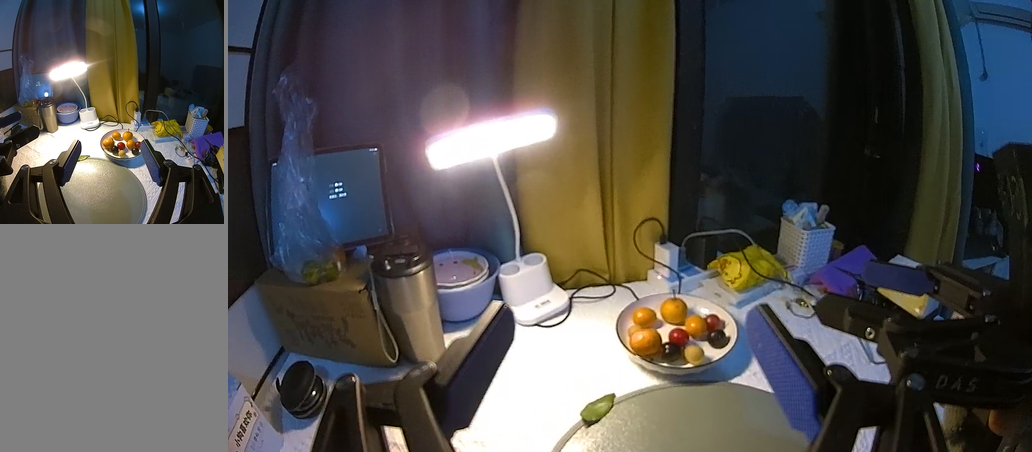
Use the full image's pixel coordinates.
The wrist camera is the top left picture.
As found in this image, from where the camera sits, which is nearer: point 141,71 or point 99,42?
point 99,42

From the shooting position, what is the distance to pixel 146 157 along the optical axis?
9.8 cm

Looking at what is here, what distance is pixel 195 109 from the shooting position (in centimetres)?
38.1

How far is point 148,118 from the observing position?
1.740ft

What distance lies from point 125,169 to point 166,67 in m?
0.525

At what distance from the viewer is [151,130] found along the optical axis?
483 mm

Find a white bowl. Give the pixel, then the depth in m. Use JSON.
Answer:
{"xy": [135, 156], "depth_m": 0.358}

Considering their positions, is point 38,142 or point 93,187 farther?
point 38,142

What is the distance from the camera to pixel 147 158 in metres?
0.096

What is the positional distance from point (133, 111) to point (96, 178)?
37.0 centimetres

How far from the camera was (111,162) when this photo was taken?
340 millimetres

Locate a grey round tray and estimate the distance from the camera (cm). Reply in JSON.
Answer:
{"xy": [104, 189], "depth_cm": 24.2}

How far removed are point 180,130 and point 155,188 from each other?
11.56 inches

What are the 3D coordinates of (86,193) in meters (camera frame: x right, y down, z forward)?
(-0.072, 0.228, 0.227)

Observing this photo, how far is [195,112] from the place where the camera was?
38.1 centimetres

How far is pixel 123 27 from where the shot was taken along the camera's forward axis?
0.347 m

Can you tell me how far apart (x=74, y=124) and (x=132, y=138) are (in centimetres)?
32.7

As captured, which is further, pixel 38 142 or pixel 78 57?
pixel 78 57

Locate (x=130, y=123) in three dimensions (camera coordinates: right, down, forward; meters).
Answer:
(0.102, 0.064, 0.586)
